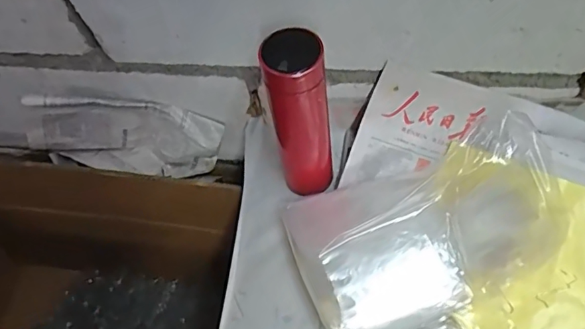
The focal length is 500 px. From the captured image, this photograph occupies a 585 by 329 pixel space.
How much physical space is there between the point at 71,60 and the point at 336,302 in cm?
48.1

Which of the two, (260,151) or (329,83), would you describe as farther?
(260,151)

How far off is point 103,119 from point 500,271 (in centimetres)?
56.8

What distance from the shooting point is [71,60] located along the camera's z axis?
0.682 meters

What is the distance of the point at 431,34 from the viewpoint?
55.7 centimetres

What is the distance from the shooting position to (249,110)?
2.325 feet

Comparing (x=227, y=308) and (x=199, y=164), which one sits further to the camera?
(x=199, y=164)

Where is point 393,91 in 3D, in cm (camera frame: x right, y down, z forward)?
(12.7, -9.2, 62.1)

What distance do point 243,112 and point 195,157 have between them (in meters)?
0.136

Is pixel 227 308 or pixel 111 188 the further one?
pixel 111 188

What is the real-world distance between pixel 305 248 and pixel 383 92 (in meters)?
0.221

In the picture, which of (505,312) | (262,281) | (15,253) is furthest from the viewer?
(15,253)

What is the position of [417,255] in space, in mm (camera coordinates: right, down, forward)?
(133, 97, 530)

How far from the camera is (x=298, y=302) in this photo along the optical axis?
0.568 metres

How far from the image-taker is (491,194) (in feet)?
1.745

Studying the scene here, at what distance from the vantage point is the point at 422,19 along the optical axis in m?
0.545

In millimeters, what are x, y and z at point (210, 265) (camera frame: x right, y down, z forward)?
(-175, 216, 1059)

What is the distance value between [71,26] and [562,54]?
1.929 feet

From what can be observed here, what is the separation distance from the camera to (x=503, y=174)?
1.740 ft

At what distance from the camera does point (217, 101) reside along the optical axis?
0.704 meters

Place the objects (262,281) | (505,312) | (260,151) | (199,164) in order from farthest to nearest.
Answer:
(199,164) > (260,151) > (262,281) > (505,312)

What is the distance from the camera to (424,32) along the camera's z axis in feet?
1.829

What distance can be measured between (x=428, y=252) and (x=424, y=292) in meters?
0.042
